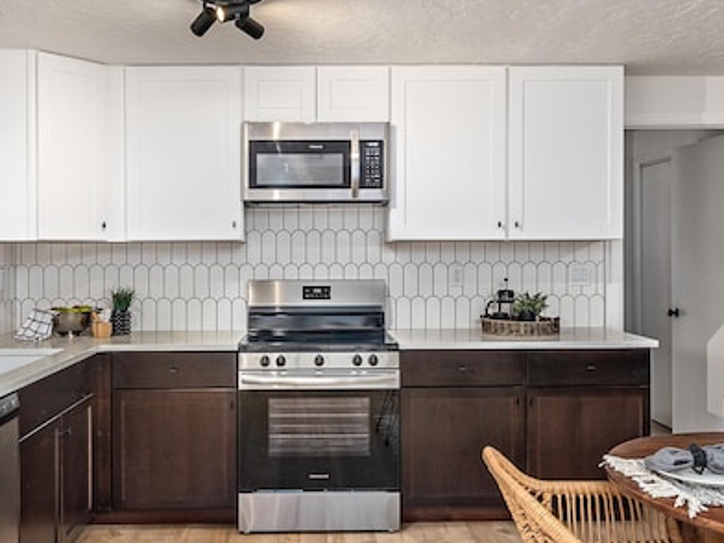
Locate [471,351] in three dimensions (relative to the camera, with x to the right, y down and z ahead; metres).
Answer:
(0.53, 0.39, 4.01)

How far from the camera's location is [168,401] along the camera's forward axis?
3938 mm

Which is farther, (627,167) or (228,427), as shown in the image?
(627,167)

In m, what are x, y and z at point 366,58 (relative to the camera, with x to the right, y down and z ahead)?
(0.02, -1.04, 4.11)

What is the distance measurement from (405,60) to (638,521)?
2.56 m

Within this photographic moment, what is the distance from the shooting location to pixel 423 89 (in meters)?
4.26

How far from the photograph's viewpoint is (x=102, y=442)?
389cm

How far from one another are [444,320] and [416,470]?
0.99 metres

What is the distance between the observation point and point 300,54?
4033mm

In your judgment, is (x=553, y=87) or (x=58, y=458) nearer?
(x=58, y=458)

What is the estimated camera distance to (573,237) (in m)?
4.30

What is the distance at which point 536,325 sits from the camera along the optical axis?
13.9ft

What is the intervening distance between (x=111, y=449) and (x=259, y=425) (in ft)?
2.38

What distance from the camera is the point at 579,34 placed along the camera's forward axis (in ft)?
12.3

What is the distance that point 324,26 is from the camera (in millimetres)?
3590

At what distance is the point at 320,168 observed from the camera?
13.8ft

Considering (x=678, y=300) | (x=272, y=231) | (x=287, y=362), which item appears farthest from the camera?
(x=678, y=300)

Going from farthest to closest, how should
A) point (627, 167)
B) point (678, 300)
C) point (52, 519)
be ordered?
point (627, 167) > point (678, 300) > point (52, 519)

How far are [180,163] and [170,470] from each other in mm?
1527

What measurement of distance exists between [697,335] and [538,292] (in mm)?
1339

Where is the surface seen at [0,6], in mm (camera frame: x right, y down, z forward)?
(-1422, -1042, 3271)

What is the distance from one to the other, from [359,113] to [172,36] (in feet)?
3.35
